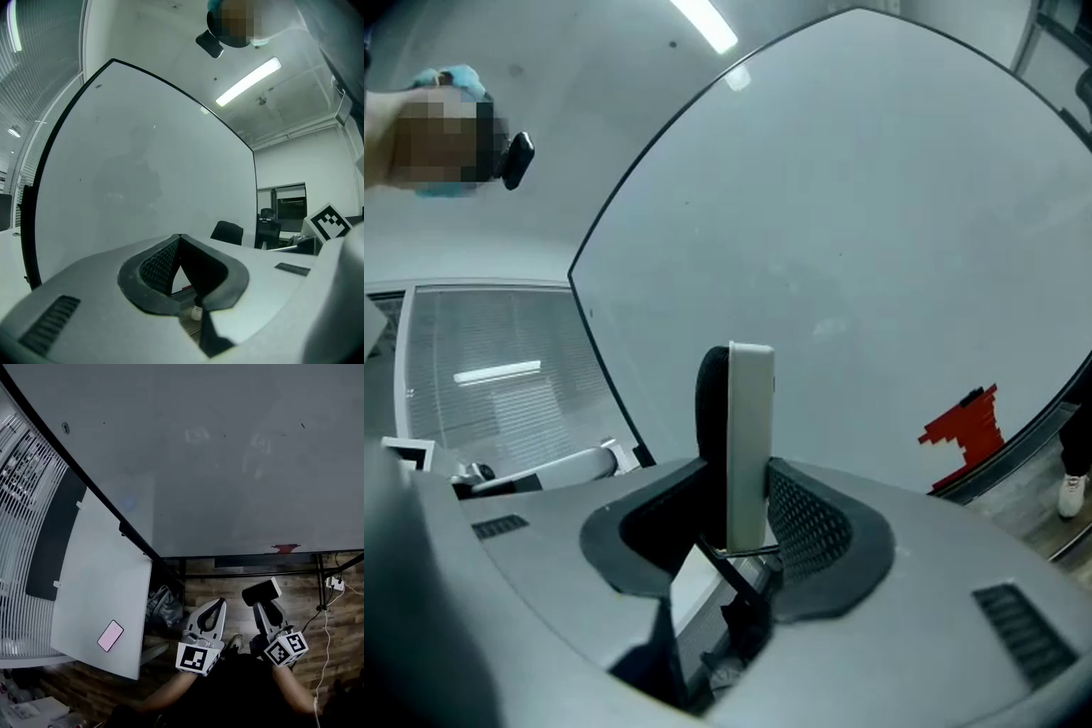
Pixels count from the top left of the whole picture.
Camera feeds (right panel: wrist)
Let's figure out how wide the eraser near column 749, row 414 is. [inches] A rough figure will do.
Around 1 in.
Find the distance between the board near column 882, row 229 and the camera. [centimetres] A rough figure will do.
Around 20 cm.
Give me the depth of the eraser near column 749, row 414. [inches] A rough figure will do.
Around 4 in.
